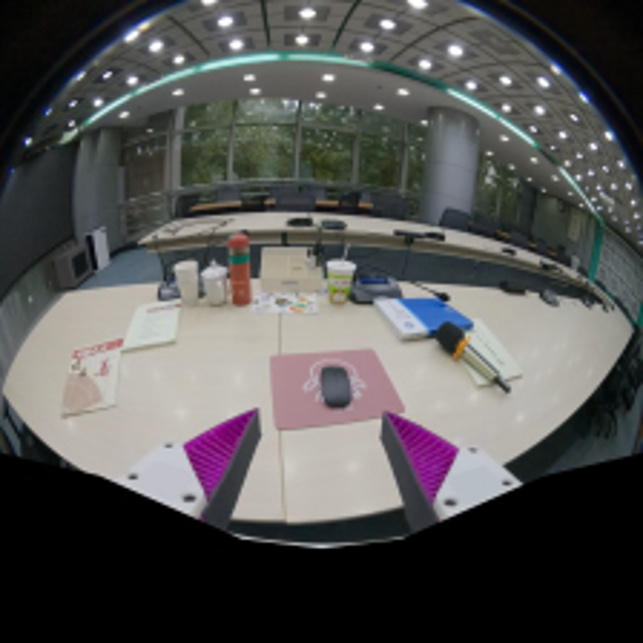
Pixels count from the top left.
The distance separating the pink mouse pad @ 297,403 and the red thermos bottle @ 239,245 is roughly 0.475 m.
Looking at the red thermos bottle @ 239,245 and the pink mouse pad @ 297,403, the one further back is the red thermos bottle.
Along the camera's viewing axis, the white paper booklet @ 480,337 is 0.686 m out.
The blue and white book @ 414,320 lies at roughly 0.725 m from the camera.
